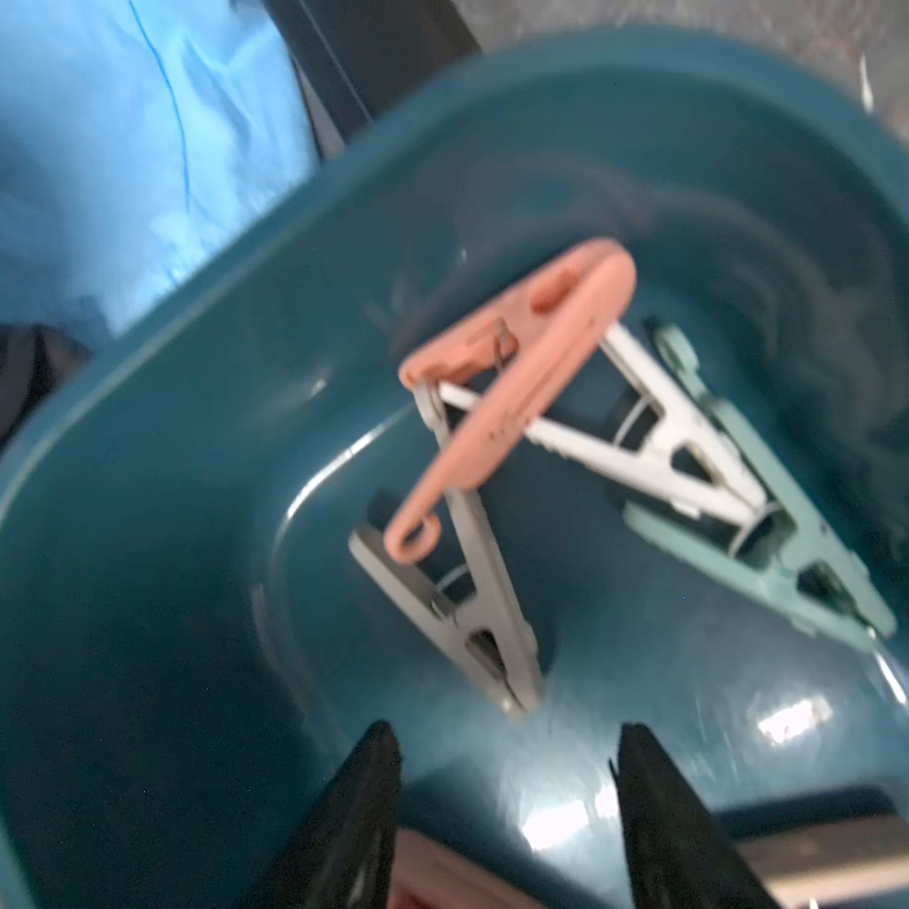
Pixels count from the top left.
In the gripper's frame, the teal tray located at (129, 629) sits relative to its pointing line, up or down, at 0.012m up.
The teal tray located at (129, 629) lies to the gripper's left.
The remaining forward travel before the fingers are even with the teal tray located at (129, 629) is 0.014m.
